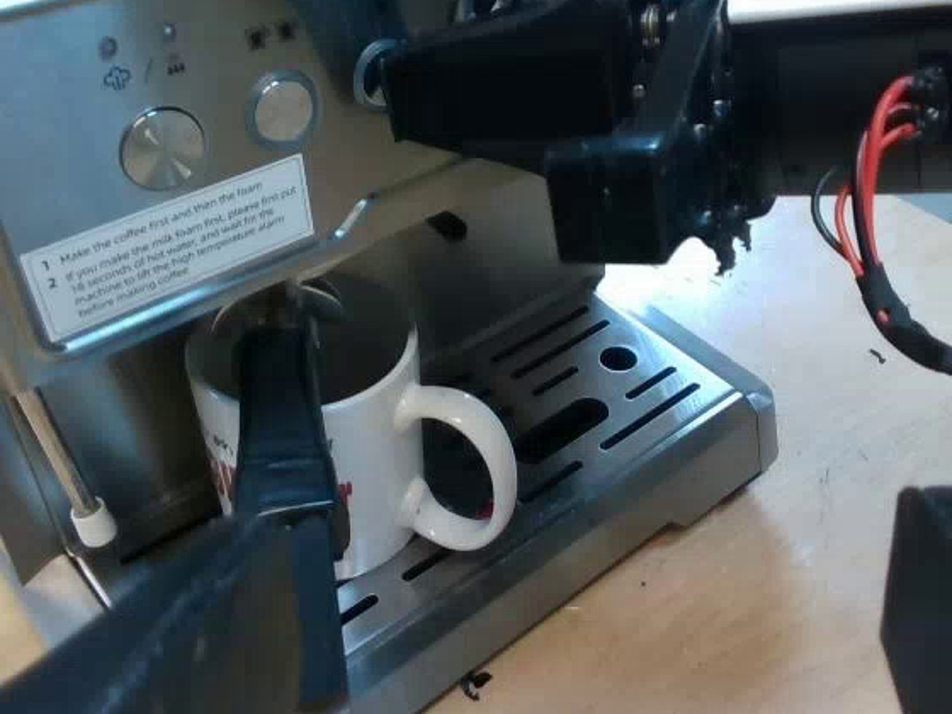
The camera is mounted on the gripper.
- real length of the white instruction label seen at (92, 277): 6.8 cm
- the knob seen at (164, 152) - width: 1.8 cm
- the knob seen at (164, 152) z distance from camera: 22.8 cm
